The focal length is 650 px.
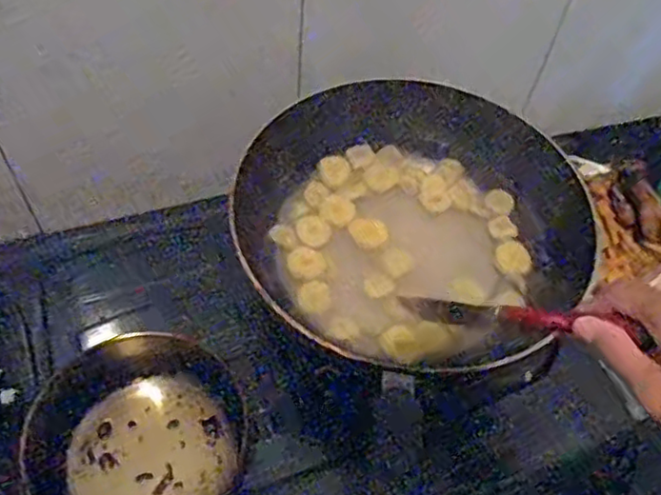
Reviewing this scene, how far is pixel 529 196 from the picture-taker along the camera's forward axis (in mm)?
578

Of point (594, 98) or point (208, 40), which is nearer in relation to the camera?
point (208, 40)

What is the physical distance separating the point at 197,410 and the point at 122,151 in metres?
0.27

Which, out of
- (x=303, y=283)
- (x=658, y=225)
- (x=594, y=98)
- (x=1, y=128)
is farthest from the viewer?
(x=594, y=98)

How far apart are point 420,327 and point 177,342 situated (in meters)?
0.20

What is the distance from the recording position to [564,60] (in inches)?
31.91

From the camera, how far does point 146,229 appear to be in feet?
1.99

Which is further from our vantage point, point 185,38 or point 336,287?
point 185,38

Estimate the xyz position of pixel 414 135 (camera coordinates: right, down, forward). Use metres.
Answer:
(0.077, -0.103, 0.600)

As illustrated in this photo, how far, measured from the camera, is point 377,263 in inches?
21.40

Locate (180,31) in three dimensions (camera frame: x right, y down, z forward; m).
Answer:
(-0.143, -0.206, 0.623)

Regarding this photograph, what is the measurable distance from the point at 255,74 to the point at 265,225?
18.8 cm

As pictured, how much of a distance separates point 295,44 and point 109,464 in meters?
0.42

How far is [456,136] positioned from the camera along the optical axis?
0.59 m

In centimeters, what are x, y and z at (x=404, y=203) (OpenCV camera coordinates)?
(6.6, -4.0, 58.5)

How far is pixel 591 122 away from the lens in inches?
33.67

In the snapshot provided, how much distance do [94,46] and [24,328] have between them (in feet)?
0.86

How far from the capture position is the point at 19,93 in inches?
22.93

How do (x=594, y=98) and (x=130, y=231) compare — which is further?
(x=594, y=98)

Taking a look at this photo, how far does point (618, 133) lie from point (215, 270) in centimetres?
58.3

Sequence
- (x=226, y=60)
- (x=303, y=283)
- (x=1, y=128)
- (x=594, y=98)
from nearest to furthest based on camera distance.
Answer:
(x=303, y=283) < (x=1, y=128) < (x=226, y=60) < (x=594, y=98)

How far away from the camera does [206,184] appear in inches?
25.57

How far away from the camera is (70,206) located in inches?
24.00
